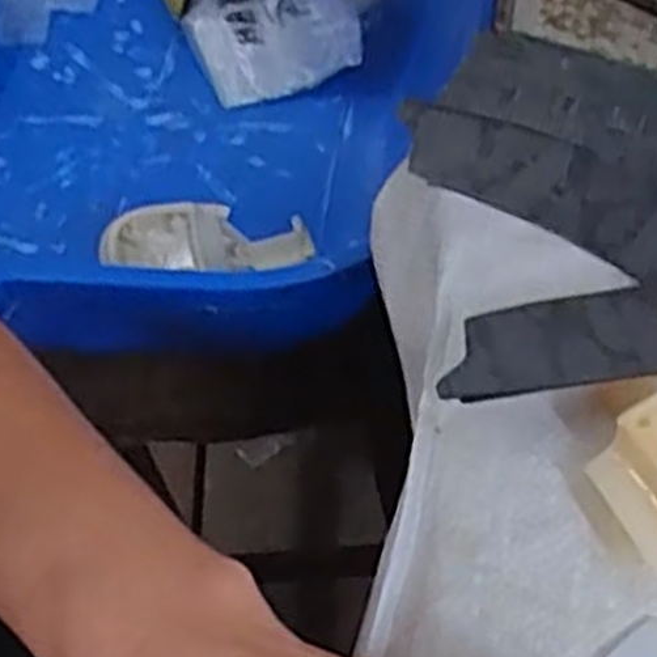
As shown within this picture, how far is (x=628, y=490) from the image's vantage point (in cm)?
29.3

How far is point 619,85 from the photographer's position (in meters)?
0.414

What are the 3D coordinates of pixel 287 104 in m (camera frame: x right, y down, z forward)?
(-0.025, -0.162, 0.824)

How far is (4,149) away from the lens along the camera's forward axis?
2.763ft

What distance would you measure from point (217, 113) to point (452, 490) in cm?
55.5

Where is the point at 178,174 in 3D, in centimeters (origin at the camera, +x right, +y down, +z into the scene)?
(-10.2, -10.6, 80.4)

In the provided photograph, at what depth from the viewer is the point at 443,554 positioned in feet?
1.015

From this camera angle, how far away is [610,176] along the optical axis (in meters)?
0.388

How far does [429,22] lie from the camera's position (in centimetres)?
83.7

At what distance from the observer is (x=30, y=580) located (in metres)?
0.275

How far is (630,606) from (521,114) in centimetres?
19.9

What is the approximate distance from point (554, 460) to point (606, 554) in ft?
0.121

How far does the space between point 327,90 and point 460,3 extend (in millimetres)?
116

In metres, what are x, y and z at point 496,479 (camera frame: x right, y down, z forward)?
(0.053, 0.047, 0.324)

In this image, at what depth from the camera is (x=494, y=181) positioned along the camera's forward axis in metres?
0.399

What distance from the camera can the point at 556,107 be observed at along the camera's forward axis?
40.6 cm
